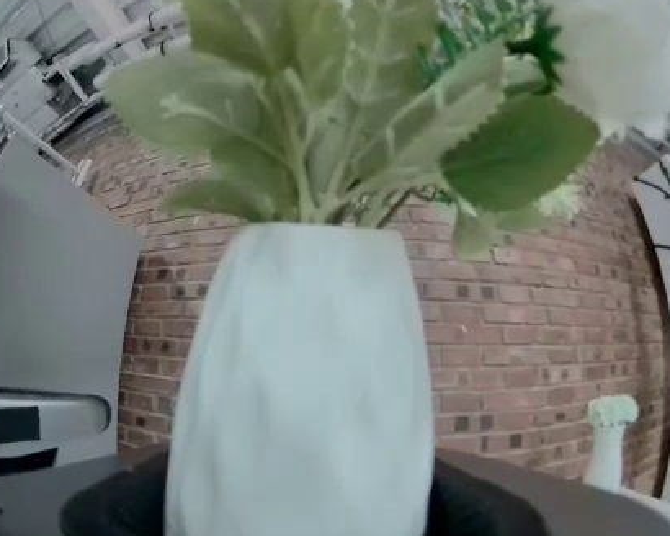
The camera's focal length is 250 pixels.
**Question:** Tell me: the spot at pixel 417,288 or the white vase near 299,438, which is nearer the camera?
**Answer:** white vase near 299,438

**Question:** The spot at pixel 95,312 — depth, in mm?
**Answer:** 443

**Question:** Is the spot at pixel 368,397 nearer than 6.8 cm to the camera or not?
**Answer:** Yes.

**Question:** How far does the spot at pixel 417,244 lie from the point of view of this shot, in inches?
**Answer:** 28.4

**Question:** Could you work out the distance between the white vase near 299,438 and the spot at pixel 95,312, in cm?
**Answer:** 71.7

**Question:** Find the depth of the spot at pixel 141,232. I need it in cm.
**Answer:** 74.2

